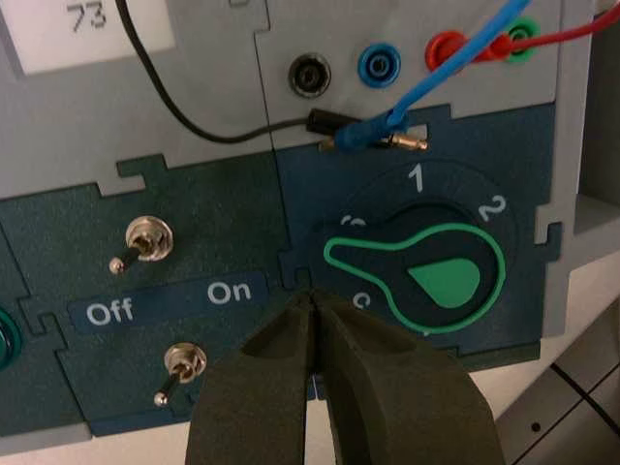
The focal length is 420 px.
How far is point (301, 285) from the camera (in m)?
0.164
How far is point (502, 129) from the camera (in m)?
0.148
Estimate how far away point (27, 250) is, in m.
0.150
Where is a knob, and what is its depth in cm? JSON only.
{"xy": [432, 281], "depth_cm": 14.4}
